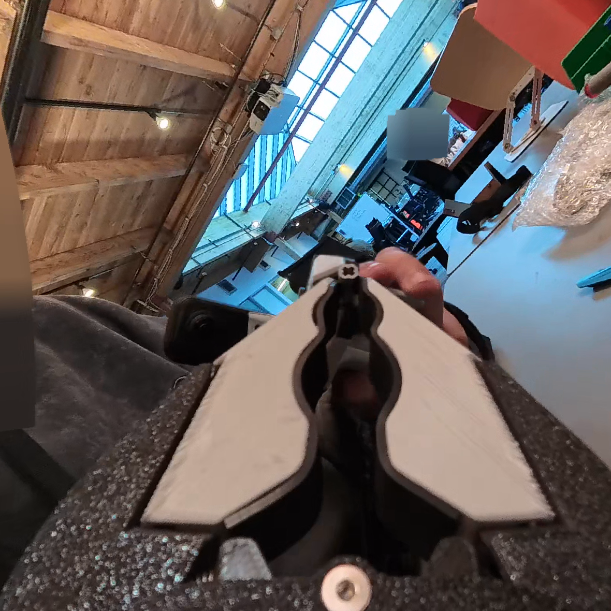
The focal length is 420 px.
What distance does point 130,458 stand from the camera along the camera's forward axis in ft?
0.248

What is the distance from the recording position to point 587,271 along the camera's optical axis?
0.301 m

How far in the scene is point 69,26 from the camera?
3108 millimetres

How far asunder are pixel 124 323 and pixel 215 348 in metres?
0.171

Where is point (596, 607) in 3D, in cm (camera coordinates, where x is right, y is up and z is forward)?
(3.7, -3.9, 4.7)

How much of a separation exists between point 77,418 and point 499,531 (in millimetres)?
316

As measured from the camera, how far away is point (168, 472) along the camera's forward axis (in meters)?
0.072

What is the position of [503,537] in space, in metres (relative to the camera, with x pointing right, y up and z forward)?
(0.029, -0.034, 0.057)

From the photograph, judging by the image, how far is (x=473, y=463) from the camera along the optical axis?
6.8cm

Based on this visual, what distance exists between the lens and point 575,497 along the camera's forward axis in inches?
2.37

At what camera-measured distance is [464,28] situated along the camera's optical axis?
0.973 m

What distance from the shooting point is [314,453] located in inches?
2.87

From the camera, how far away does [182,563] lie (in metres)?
0.059

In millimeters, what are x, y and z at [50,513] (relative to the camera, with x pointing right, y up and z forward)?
(-146, -124, 256)
